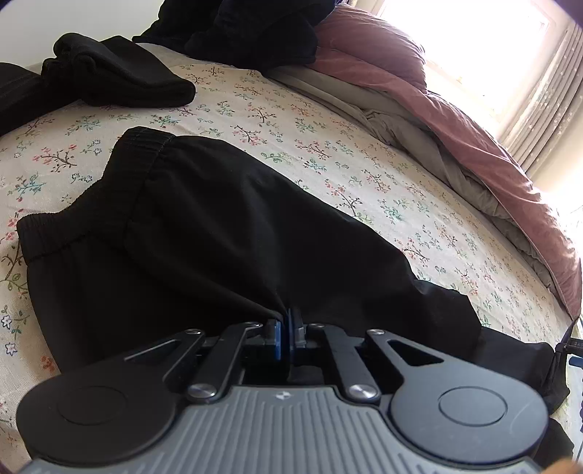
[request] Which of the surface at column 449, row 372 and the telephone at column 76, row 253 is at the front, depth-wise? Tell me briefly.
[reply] I don't see the telephone anywhere in the frame.
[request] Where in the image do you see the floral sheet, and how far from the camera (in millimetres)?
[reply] column 364, row 171, 419 mm
